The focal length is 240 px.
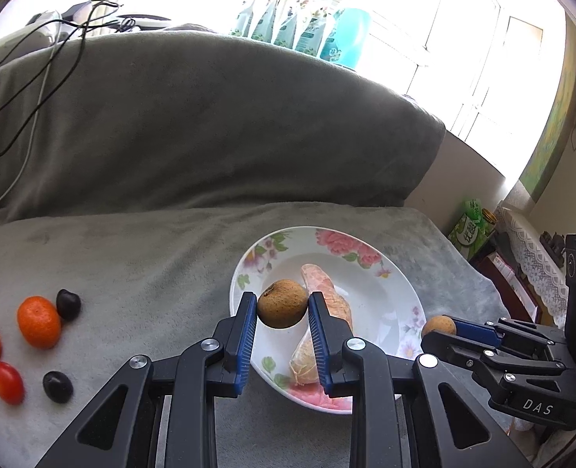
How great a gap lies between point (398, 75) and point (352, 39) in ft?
2.848

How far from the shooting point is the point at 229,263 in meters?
0.221

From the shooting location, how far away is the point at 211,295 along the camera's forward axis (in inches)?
7.51

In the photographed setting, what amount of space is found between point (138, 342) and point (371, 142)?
37.6 cm

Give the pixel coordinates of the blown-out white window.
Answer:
[444,36]

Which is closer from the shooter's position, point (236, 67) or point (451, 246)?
point (236, 67)

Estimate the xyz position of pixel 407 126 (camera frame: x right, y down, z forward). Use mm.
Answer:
(196, -176, 330)

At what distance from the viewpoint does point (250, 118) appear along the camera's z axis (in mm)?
249

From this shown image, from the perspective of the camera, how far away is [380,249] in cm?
30.9

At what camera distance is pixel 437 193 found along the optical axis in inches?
20.83

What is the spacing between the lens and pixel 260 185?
315 millimetres

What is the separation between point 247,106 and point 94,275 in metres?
0.232

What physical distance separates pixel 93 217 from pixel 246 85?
0.222 meters

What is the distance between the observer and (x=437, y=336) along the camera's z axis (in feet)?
0.411

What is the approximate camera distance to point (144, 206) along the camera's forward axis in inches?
10.19

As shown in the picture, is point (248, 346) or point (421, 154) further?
point (421, 154)

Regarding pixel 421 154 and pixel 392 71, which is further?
pixel 392 71

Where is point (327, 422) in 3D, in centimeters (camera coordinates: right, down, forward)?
(2.9, 13.5, 13.2)
